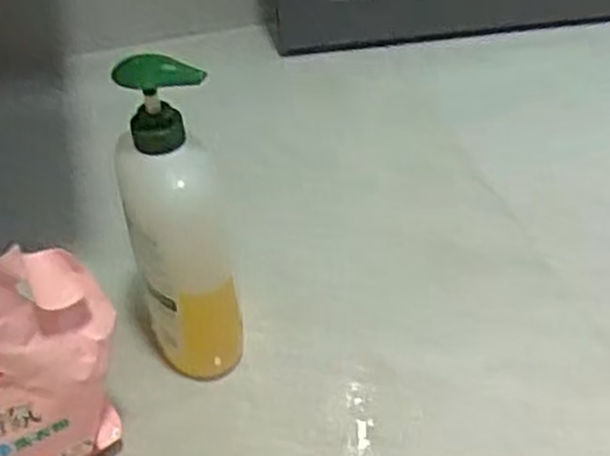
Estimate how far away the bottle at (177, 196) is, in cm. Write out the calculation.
Edges: (150, 54), (198, 379)
Physical size ≈ 24.0 cm
Size in pixels = √((198 − 150)² + (379 − 54)²) = 329 px
Focal length ≈ 840 px
Depth = focal length × physical size ÷ size in pixels = 840 × 24.0 ÷ 329 = 61.3 cm
